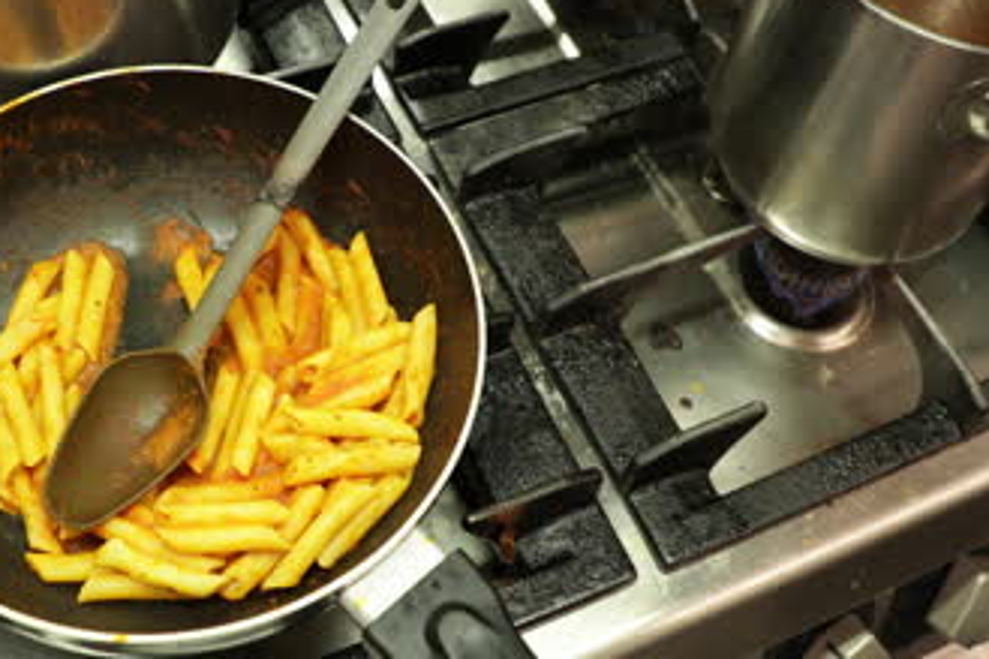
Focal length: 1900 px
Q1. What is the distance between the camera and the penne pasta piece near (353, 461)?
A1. The image puts the penne pasta piece near (353, 461) at a depth of 832 mm.

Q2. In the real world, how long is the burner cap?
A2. The object referred to as the burner cap is roughly 61 mm long.

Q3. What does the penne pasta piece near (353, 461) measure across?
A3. The width across the penne pasta piece near (353, 461) works out to 12 mm.

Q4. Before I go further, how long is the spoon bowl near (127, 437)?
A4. Taking its longest dimension, the spoon bowl near (127, 437) measures about 93 mm.

